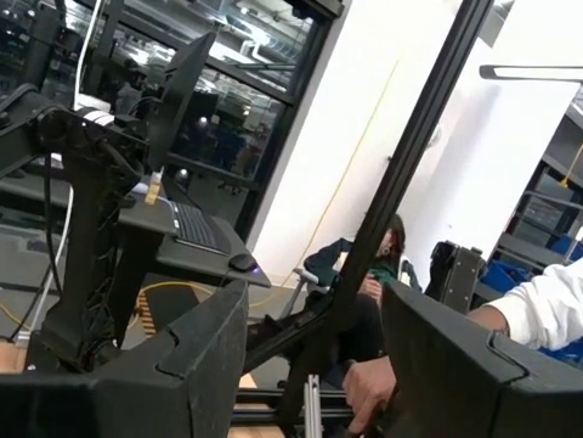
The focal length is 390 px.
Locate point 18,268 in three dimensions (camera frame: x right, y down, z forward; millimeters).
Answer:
(-1567, 282, 2161)

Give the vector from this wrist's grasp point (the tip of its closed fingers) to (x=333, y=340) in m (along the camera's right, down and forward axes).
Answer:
(0.064, 0.181, 0.547)

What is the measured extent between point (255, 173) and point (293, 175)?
407 millimetres

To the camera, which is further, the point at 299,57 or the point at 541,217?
the point at 541,217

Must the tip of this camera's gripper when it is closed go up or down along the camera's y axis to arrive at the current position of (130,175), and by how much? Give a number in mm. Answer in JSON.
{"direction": "up", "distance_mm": 66}

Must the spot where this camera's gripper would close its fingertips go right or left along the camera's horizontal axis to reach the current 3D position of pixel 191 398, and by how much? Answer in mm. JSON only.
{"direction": "left", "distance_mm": 20}

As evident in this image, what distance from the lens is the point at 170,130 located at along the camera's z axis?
908 mm

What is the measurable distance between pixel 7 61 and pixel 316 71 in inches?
84.15

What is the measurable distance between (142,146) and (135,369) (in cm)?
40.4

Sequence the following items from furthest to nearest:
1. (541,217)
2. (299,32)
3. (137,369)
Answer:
1. (541,217)
2. (299,32)
3. (137,369)

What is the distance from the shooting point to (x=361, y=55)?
114.68 inches

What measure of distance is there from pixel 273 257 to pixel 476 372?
309.8 cm

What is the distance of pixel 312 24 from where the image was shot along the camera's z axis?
309.5 cm

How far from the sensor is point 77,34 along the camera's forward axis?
0.863 meters

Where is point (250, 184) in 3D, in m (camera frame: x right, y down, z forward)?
(-0.343, -0.287, 3.252)

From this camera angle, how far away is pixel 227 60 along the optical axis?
301.2 centimetres

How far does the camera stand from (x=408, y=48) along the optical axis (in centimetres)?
296.8

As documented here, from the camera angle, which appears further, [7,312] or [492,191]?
[492,191]

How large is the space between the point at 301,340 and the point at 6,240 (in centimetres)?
255.3

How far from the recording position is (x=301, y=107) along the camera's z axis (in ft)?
10.005

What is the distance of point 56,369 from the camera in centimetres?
50.6

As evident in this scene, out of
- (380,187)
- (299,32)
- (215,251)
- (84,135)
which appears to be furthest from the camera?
(299,32)

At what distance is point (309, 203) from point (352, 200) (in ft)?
1.213

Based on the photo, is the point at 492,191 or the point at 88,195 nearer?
the point at 88,195

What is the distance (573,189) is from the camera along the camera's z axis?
3631mm

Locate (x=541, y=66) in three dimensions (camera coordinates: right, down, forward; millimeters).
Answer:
(1381, -847, 2236)

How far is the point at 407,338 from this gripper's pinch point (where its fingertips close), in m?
0.033
